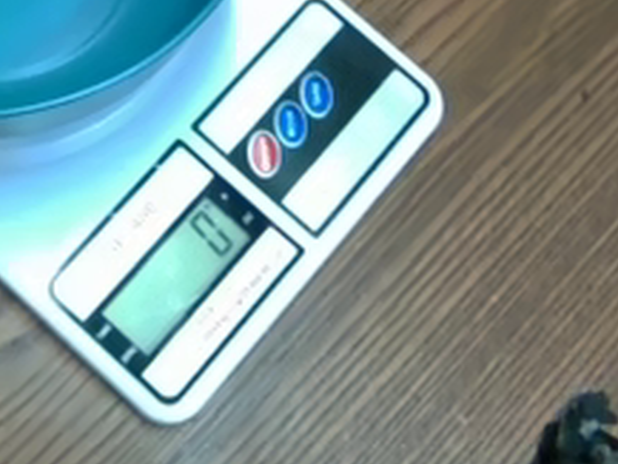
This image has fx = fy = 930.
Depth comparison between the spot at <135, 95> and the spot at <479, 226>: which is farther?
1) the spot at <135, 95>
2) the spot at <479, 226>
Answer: 2
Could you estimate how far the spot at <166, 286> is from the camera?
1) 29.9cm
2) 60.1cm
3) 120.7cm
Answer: 1
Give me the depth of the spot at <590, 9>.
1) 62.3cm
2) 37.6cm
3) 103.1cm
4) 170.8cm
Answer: 2
